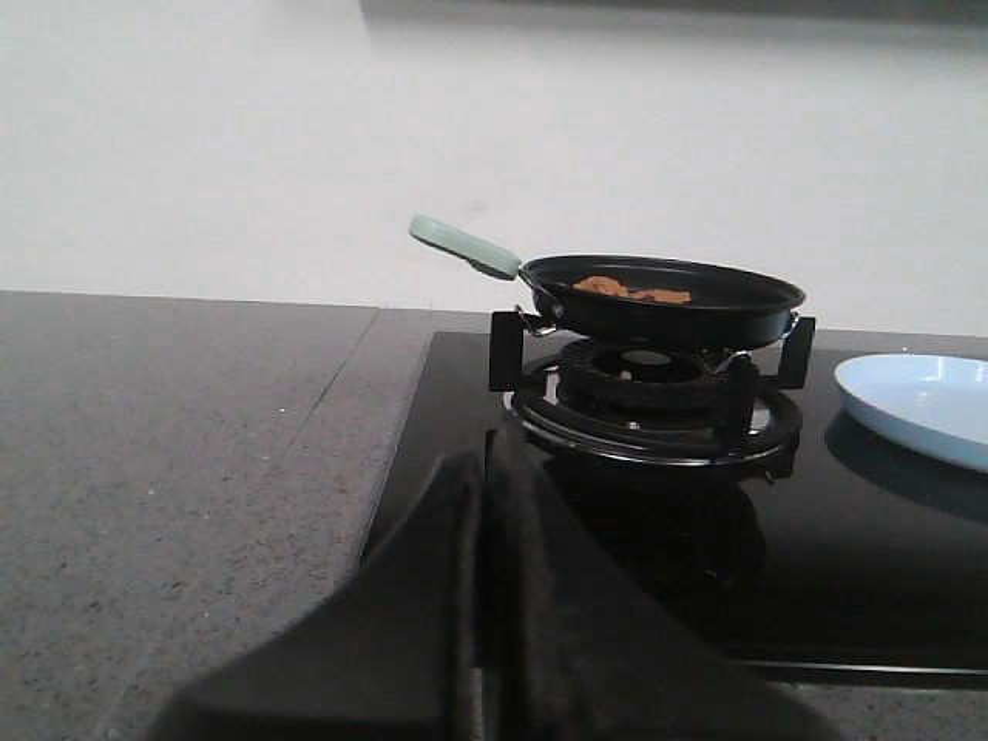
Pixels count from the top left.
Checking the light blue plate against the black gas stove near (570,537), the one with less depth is the black gas stove.
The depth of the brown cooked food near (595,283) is 19.8 inches.
